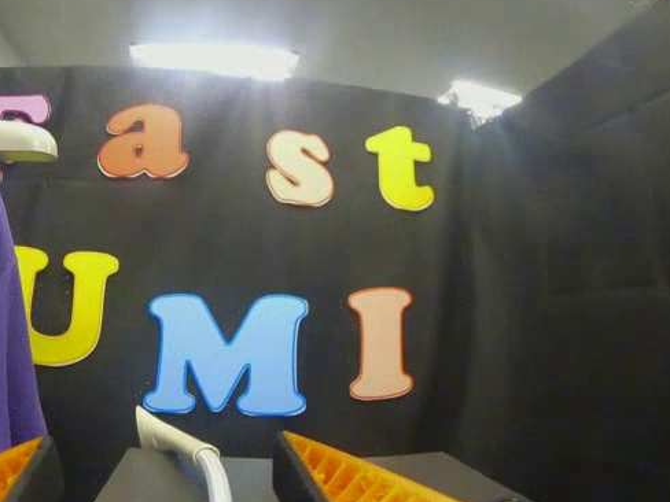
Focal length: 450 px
[INFO] depth to the spot at pixel [514, 406]: 90.2 cm
[INFO] direct distance the spot at pixel [519, 61]–the spot at pixel [434, 205]: 248.4 cm
[INFO] lens-to-spot at pixel [434, 205] distance: 117.2 cm
[INFO] viewer distance to the spot at pixel [272, 386]: 94.2 cm
[INFO] estimated depth of the spot at pixel [338, 18]: 248.8 cm
[INFO] the spot at pixel [519, 61] camera distance: 284.1 cm
[INFO] measured depth of the spot at pixel [172, 477]: 51.0 cm
[INFO] range to the spot at pixel [242, 453]: 88.3 cm
